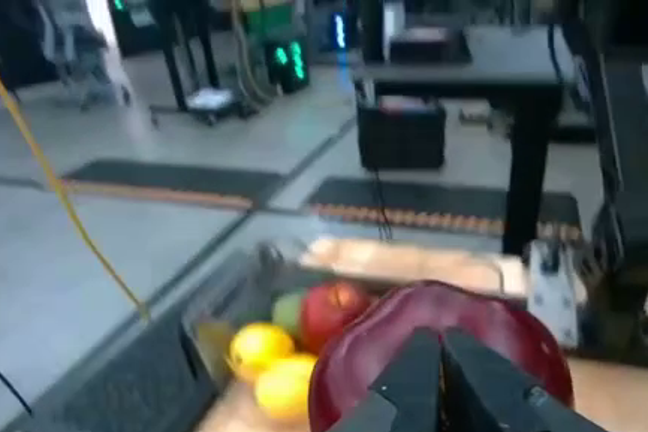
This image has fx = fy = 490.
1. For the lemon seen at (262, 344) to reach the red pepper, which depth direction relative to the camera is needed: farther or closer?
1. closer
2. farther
1. closer
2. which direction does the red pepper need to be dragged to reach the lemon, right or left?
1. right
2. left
2. left
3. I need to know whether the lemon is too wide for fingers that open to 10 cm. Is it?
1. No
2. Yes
1. No
